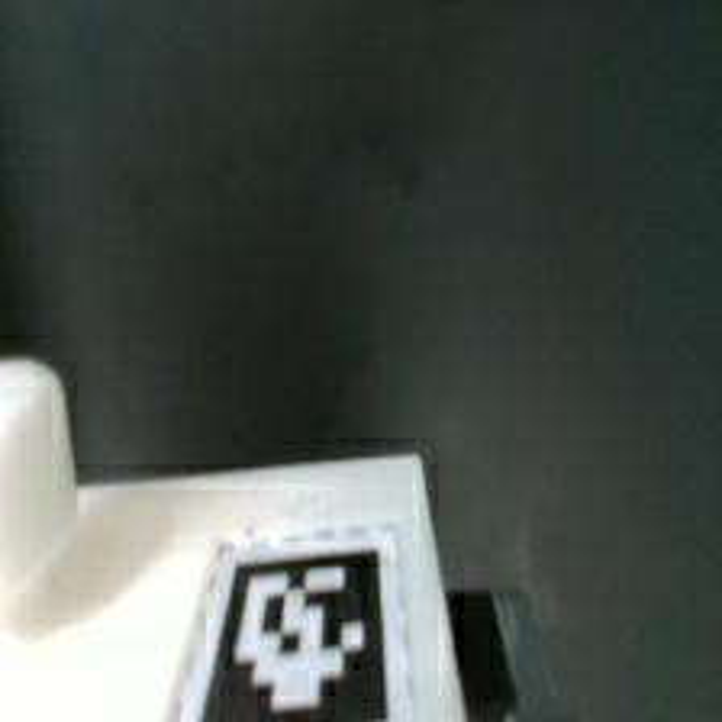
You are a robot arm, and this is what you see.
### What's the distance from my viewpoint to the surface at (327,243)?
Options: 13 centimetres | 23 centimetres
13 centimetres

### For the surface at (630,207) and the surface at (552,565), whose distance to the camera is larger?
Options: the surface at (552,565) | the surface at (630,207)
the surface at (552,565)

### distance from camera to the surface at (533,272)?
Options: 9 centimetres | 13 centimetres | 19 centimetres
13 centimetres

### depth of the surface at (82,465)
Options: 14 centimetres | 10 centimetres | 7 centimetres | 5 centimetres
14 centimetres

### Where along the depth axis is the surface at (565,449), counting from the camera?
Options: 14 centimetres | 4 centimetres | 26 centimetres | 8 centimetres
14 centimetres

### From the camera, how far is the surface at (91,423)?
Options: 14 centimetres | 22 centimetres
14 centimetres

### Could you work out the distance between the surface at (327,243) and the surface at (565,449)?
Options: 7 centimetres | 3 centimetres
7 centimetres

